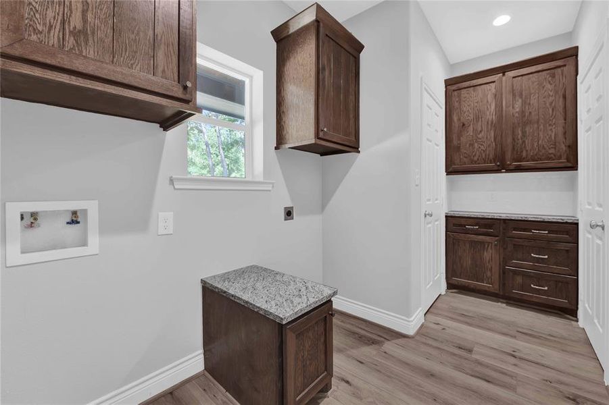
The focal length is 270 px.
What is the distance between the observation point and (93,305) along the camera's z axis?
133cm

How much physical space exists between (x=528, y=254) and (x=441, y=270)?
2.72 ft

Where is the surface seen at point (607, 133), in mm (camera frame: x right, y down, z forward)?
(1915, -438, 1696)

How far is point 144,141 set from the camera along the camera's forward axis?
58.5 inches

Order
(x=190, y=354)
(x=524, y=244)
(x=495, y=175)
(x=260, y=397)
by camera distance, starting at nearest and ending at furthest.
1. (x=260, y=397)
2. (x=190, y=354)
3. (x=524, y=244)
4. (x=495, y=175)

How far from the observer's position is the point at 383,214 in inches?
92.0

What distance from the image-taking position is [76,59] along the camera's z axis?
0.96 metres

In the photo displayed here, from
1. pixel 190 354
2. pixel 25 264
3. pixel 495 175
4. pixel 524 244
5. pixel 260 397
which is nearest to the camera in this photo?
pixel 25 264

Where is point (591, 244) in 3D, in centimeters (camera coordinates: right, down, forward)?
(222, 33, 207)

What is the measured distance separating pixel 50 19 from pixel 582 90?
367 centimetres

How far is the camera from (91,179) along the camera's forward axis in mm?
1308

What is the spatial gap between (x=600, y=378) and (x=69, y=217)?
10.4ft

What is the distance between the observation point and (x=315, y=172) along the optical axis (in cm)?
268

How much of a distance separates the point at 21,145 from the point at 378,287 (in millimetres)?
2455

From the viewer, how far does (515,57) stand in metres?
3.16

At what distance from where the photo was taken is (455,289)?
3.21 metres

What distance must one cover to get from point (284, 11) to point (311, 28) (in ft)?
1.79

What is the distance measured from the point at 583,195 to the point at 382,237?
1765mm

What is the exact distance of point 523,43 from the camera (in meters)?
3.07

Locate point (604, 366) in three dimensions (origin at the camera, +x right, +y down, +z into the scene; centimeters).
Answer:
(189, 103, 169)

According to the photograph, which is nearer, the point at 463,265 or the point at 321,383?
the point at 321,383

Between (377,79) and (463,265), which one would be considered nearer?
(377,79)

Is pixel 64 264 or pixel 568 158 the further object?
pixel 568 158
